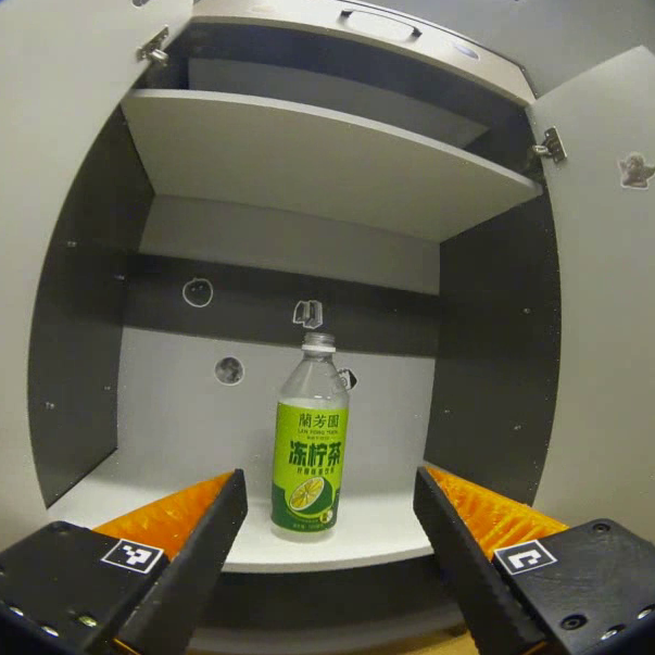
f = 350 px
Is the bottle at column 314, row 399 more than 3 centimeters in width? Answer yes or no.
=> yes
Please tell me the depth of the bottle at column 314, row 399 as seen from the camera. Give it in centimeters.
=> 25.3 centimeters
